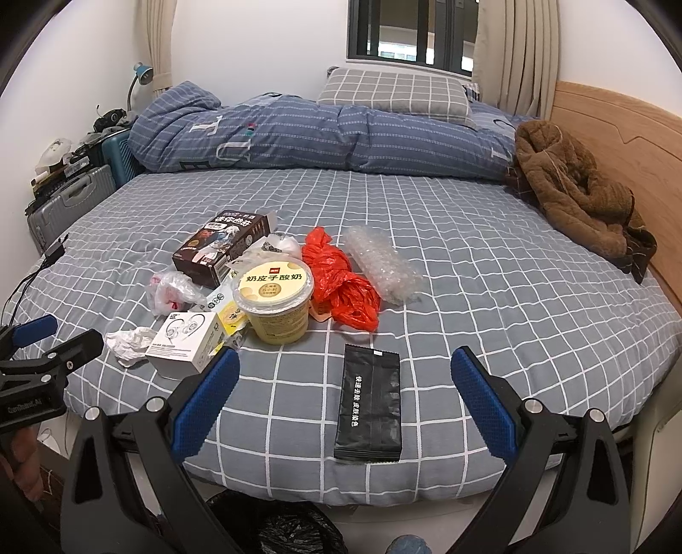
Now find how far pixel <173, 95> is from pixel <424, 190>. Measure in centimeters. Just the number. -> 116.1
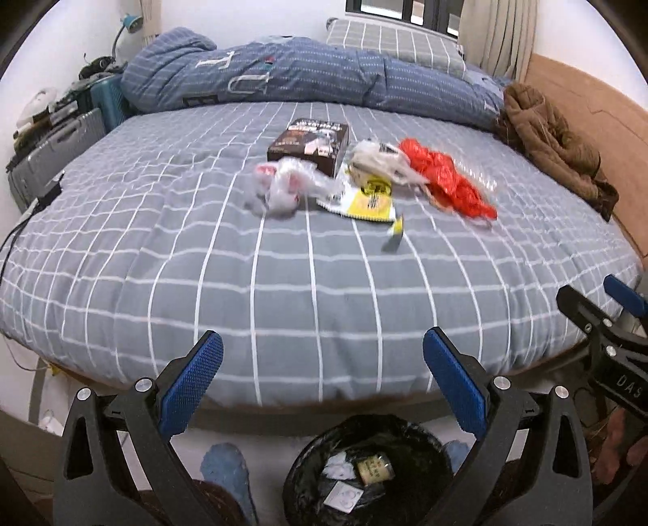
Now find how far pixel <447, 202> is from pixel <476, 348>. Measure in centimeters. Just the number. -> 20.6
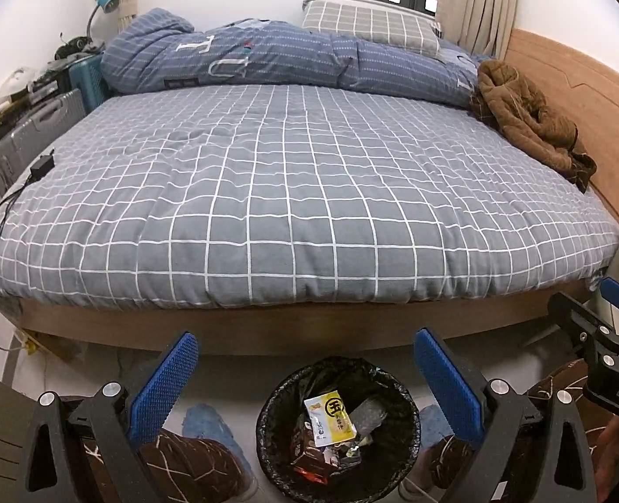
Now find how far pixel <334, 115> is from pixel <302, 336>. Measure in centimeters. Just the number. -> 52.2
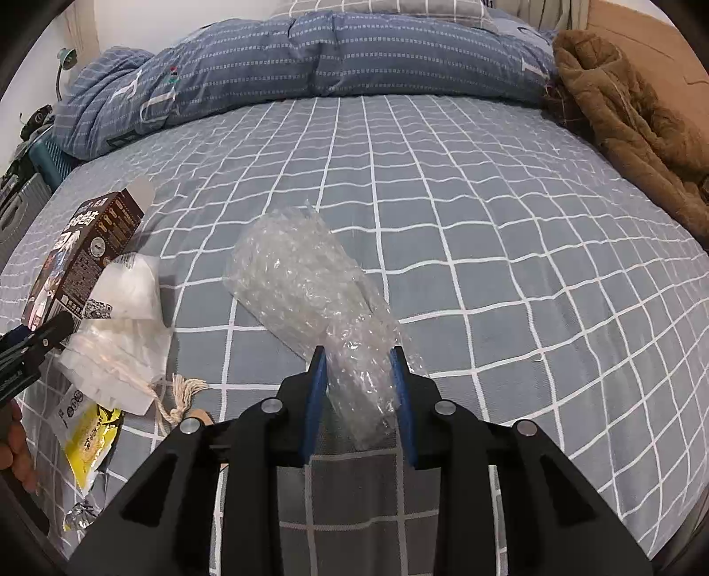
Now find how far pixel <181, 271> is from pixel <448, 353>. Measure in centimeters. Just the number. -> 20.4
